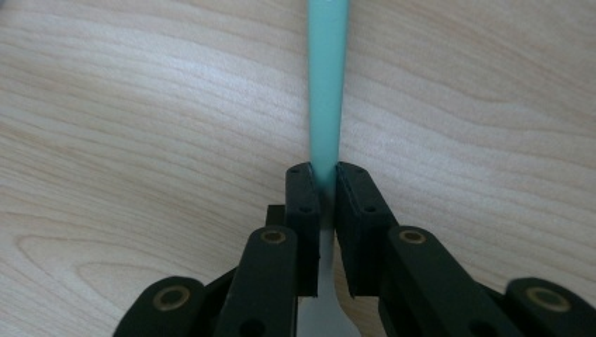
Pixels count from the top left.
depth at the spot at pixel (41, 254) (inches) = 5.1
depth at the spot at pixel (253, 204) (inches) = 5.0
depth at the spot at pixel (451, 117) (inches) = 4.9
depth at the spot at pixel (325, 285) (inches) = 4.4
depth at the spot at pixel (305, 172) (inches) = 3.7
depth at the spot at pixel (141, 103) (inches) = 5.0
